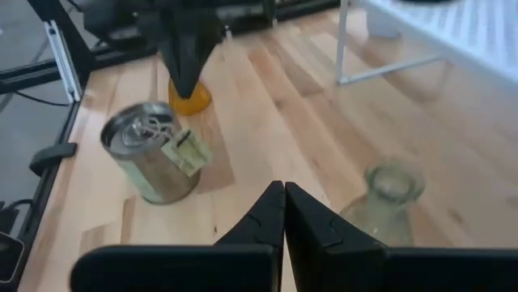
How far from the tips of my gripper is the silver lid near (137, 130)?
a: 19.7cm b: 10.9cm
a: 19.7cm

